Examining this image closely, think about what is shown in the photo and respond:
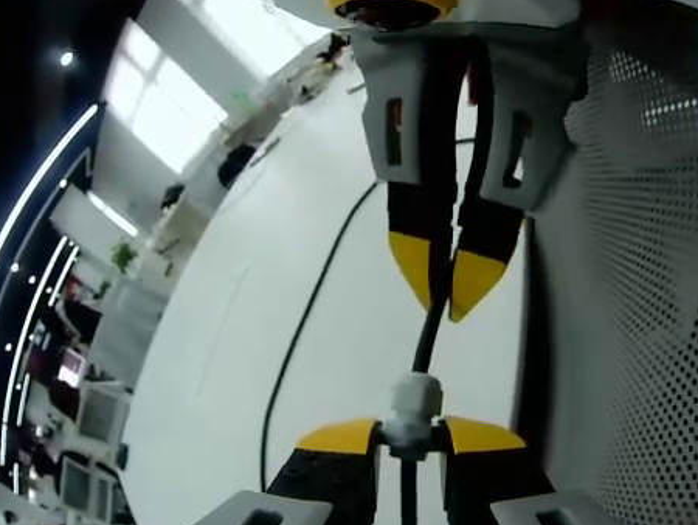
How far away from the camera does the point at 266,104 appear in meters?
2.50

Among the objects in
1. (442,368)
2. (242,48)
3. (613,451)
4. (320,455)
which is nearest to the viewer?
(320,455)

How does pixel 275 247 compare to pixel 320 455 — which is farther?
pixel 275 247

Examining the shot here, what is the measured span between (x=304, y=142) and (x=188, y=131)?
3012 mm

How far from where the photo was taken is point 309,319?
1.459 ft

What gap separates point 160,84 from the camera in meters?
2.69

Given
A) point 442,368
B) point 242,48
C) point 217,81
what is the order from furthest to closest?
point 217,81 > point 242,48 > point 442,368

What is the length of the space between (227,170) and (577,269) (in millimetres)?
1601

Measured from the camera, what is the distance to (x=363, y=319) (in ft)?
1.23

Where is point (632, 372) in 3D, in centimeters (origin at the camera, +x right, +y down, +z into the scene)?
(19.7, 7.9, 15.9)

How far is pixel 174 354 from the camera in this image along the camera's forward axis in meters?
0.77

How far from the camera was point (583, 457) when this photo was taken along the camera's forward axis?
0.15 metres

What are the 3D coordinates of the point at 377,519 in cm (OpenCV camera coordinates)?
(1.4, 22.6, 22.5)

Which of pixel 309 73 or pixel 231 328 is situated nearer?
pixel 231 328

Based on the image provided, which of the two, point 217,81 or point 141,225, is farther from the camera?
point 141,225

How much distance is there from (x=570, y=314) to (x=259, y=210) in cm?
78.7

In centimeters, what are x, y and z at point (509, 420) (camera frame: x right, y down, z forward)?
(11.7, 12.1, 20.6)

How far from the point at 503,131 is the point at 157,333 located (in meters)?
1.20

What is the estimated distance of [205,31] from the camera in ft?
6.95

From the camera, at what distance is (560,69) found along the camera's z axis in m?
0.07

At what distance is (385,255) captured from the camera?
1.351 feet

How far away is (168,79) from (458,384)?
12.072 feet
